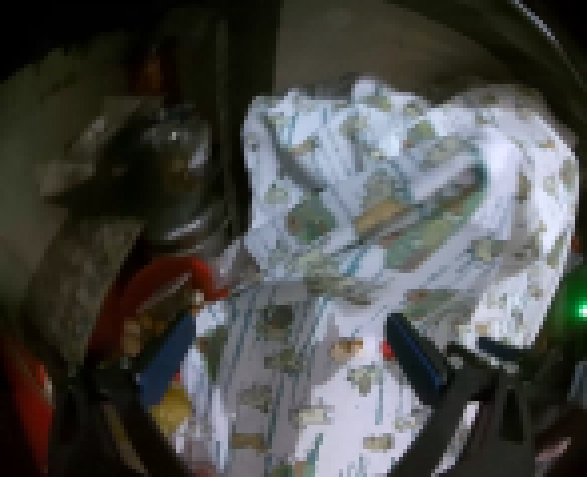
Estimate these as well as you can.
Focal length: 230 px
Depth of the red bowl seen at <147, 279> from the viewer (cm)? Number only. 38.8
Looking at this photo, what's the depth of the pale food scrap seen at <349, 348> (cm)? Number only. 25.1
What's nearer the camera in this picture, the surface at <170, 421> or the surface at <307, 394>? surface at <307, 394>
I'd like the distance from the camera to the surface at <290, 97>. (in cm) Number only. 29.0
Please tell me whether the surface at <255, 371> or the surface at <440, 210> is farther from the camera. surface at <255, 371>
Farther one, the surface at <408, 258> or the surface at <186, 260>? surface at <186, 260>
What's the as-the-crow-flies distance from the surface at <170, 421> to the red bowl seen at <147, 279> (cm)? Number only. 28.5
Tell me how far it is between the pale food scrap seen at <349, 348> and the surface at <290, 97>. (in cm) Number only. 36.3
